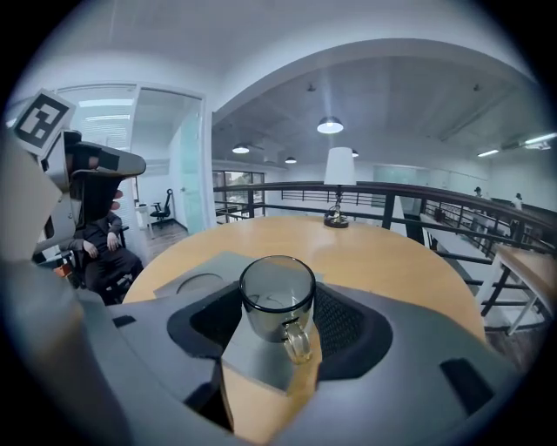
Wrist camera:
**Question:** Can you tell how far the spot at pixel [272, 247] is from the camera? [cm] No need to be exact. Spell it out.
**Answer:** forty-three centimetres

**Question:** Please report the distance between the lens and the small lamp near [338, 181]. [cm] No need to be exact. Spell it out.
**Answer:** fifty-four centimetres

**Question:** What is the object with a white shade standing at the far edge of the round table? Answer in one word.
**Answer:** Lamp

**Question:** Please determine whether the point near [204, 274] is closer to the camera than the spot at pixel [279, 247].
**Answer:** yes

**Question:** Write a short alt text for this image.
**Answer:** A gripper's jaws sit around a clear glass mug over a round wooden table.

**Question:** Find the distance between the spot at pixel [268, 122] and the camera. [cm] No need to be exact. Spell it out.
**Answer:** three hundred seventy-one centimetres

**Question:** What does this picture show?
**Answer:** A wide-angle gripper view shows a transparent mug between two dark jaws at a wooden table with a white-shaded lamp, with a railing behind it and a person sitting off to the left.

